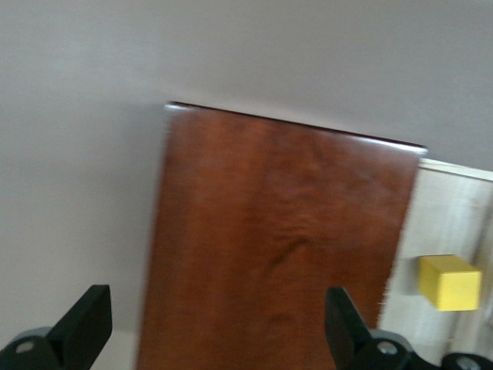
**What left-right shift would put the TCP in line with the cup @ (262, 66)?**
cup not visible

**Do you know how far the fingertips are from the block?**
roughly 38.7 centimetres

